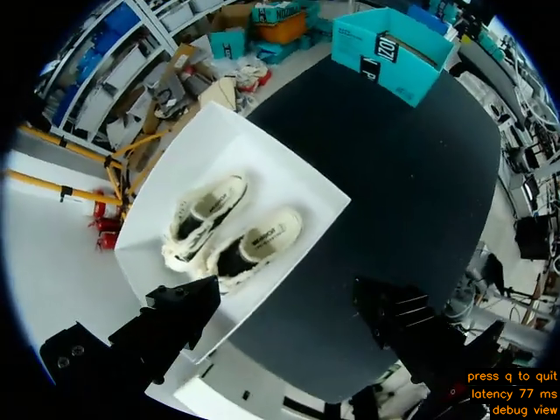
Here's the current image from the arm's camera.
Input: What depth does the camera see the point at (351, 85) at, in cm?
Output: 38.2 cm
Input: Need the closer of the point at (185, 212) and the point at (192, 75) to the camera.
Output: the point at (185, 212)
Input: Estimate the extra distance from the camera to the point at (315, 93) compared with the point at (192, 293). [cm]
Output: 32.1 cm
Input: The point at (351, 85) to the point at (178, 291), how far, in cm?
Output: 54.3 cm
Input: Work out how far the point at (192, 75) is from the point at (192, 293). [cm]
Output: 179.1 cm
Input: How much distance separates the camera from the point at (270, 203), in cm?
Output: 37.2 cm
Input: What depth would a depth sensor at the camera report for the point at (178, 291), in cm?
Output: 7.1 cm
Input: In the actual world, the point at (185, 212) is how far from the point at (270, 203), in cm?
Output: 17.2 cm
